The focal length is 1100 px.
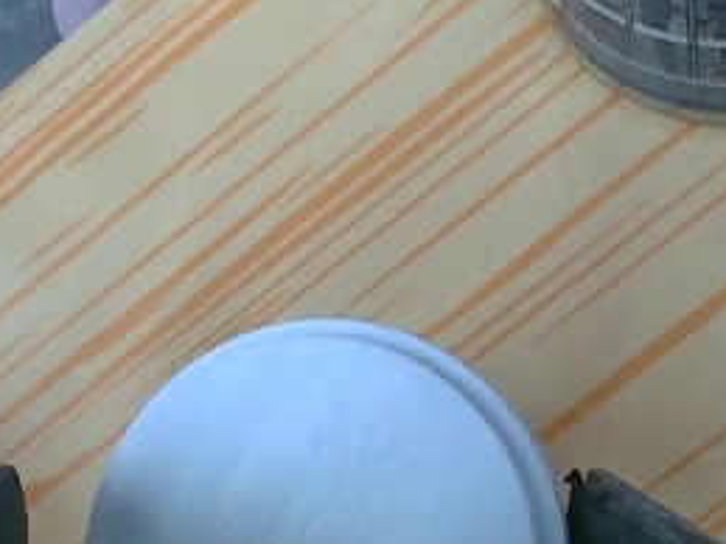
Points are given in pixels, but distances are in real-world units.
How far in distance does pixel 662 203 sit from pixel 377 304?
0.058 m

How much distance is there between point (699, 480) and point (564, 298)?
0.139ft

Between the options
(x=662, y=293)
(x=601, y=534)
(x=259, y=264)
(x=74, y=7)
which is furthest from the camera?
(x=74, y=7)

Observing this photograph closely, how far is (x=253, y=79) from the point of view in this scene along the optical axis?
242 millimetres

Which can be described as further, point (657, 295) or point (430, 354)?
point (657, 295)

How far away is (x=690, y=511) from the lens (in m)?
0.195

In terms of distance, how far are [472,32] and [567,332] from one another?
6.7 cm

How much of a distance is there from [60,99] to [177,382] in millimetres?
127

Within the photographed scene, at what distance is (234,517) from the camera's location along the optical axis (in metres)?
0.137

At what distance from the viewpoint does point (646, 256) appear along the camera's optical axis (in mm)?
212

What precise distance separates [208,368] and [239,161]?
0.336ft

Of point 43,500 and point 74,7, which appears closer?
point 43,500

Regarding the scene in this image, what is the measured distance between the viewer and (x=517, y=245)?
220 mm

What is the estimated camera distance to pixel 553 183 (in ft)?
0.727

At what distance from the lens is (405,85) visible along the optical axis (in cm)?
23.5

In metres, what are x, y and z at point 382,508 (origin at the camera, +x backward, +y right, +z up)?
(-0.134, 0.002, -0.029)

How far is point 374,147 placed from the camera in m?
0.233

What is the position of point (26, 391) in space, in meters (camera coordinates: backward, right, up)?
(-0.236, -0.074, -0.026)

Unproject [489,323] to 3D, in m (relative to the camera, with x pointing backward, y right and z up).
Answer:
(-0.216, 0.024, -0.010)

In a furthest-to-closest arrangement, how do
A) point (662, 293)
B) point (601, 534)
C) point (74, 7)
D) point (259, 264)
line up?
point (74, 7), point (259, 264), point (662, 293), point (601, 534)

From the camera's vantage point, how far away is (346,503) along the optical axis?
13.5 cm

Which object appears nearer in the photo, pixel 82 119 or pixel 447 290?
pixel 447 290

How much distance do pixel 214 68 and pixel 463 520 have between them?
5.60 inches
